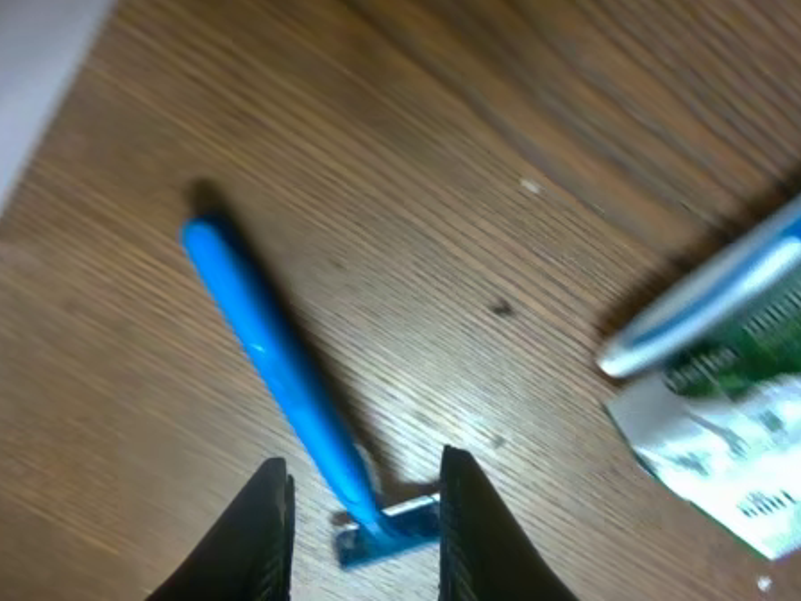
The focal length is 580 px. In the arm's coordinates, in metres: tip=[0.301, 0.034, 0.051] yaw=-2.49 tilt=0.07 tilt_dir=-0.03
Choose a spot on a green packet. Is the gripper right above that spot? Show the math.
Green packet: at (769, 423)
Spot straight below the gripper: (354, 322)
Error right in the image ~ 0.088 m
Error up in the image ~ -0.005 m
Image right, in the arm's axes = (cos(yaw), sin(yaw)) = (cos(-2.49), sin(-2.49)) = (-0.795, -0.606)
Image up, in the arm's axes = (-sin(yaw), cos(yaw)) = (0.606, -0.795)
Move = error right * image right + error up * image up = 0.088 * (-0.795, -0.606) + (-0.005) * (0.606, -0.795) = (-0.073, -0.049) m
Goal = tip + move = (0.301, 0.034) + (-0.073, -0.049) = (0.228, -0.015) m
Distance to move = sqrt((-0.073)**2 + (-0.049)**2) = 0.088 m
Lined up (within 0.02 m)? 0.088 >= 0.02, so no
